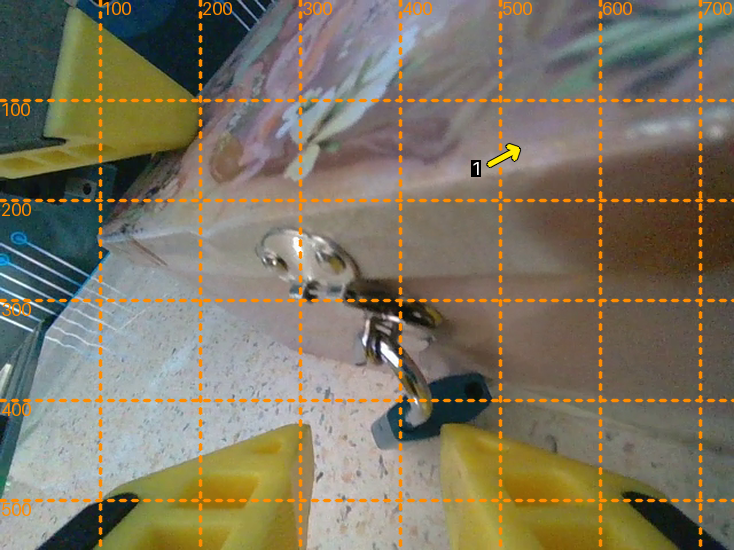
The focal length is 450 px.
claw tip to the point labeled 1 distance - 71 mm
